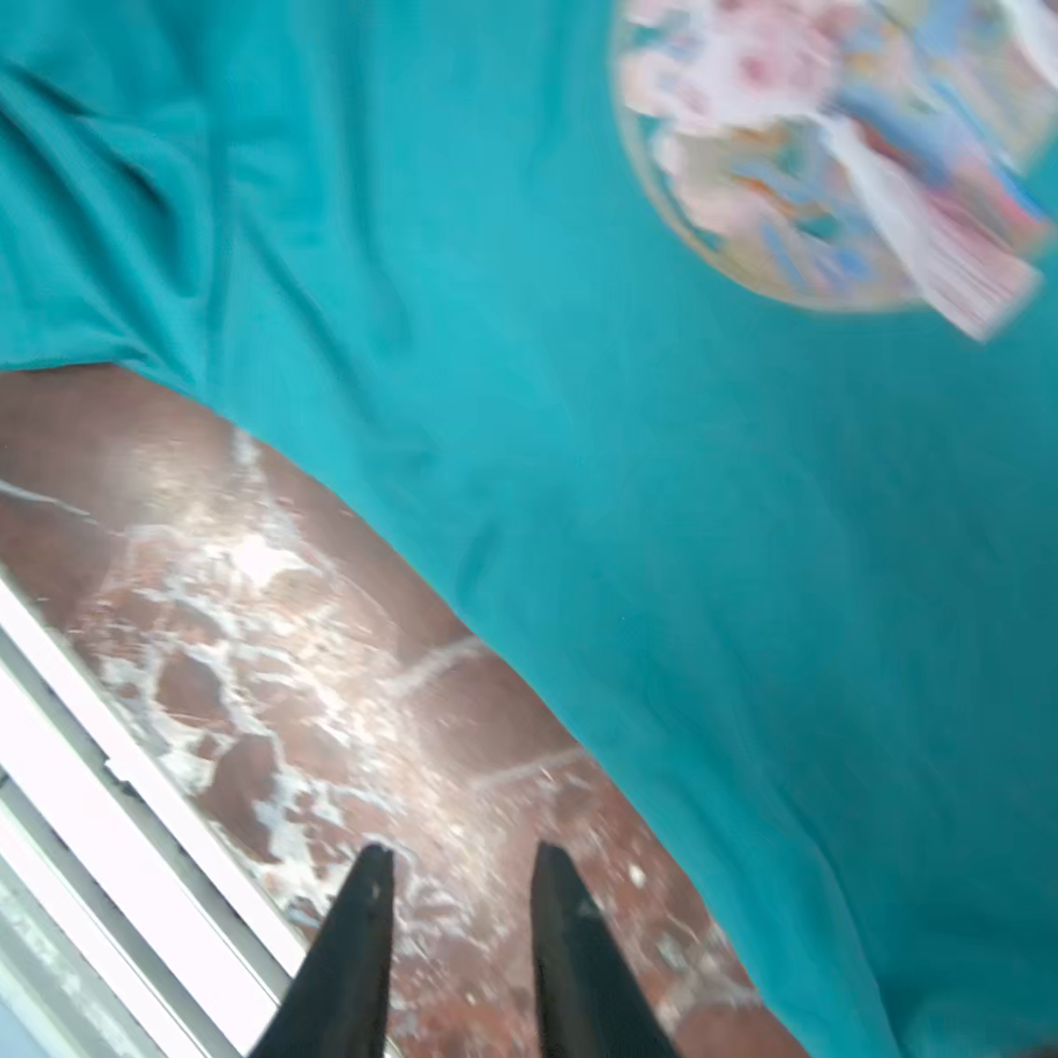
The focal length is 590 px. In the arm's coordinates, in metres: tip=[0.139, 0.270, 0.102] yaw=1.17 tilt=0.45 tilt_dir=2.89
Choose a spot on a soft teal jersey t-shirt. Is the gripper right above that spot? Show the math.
Soft teal jersey t-shirt: at (903, 589)
Going straight down, the gripper lands at: (472, 693)
Offset right in the image ≈ 0.129 m
Offset up in the image ≈ 0.032 m
Image right, in the arm's axes = (cos(yaw), sin(yaw)) = (cos(1.17), sin(1.17)) = (0.390, 0.921)
Image up, in the arm's axes = (-sin(yaw), cos(yaw)) = (-0.921, 0.390)
Move = offset right · image right + offset up · image up = 0.129 · (0.390, 0.921) + 0.032 · (-0.921, 0.390) = (0.021, 0.131) m
New position = tip + move = (0.139, 0.270) + (0.021, 0.131) = (0.160, 0.401) m
Distance to move = √(0.021² + 0.131²) = 0.133 m
Lined up (within 0.02 m)? 0.133 ≥ 0.02, so no
